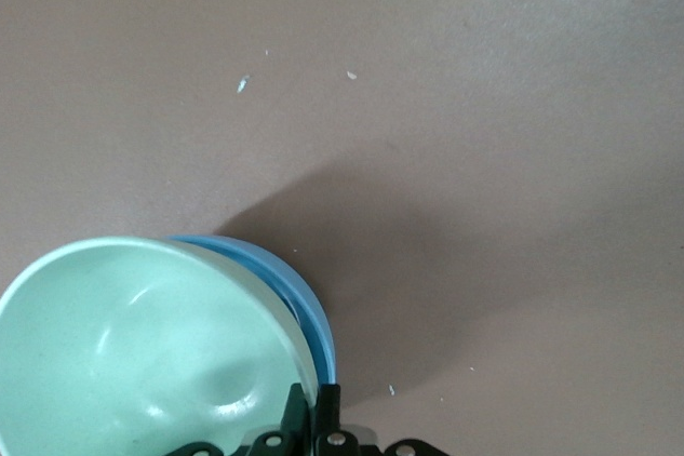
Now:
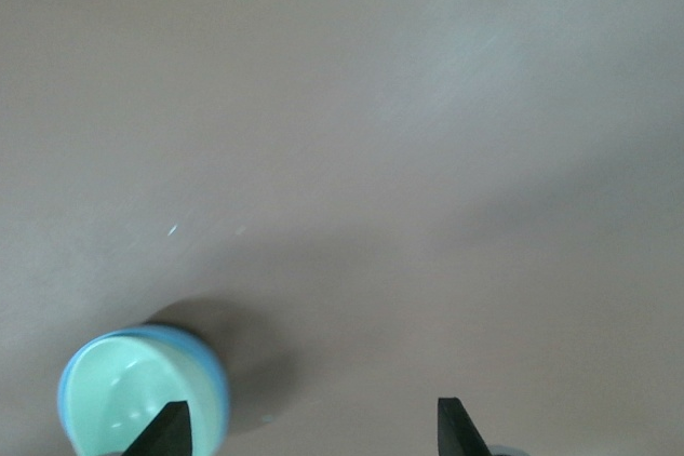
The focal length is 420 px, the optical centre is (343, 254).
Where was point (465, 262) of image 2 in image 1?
out of view
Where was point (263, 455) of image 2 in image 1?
hidden
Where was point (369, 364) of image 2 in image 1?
[560, 313]
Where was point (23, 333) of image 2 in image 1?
hidden
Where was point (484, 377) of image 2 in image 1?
out of view
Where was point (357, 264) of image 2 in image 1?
[550, 133]
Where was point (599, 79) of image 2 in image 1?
out of view
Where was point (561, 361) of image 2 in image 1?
out of view
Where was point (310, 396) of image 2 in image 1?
[456, 362]
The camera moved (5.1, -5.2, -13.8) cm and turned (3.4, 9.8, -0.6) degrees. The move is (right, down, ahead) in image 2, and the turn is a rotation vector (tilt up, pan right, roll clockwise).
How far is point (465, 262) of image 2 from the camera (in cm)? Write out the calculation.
Same point in image 1: out of view, so can't triangulate
Estimated depth ≈ 34.6 cm
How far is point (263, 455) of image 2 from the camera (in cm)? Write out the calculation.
Same point in image 1: hidden, so can't triangulate
Estimated depth ≈ 38.7 cm
